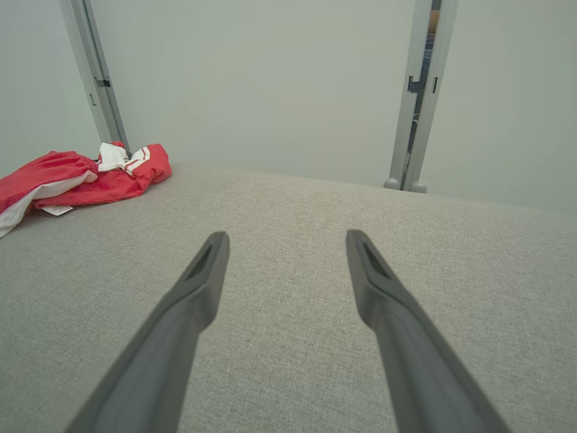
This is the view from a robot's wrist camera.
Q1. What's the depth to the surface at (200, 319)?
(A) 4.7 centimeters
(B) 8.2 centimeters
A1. (B)

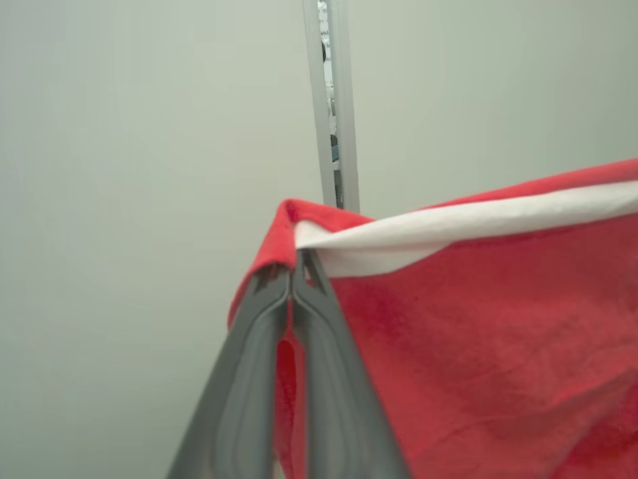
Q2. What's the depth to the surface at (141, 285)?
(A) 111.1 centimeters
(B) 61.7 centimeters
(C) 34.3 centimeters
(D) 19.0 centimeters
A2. (B)

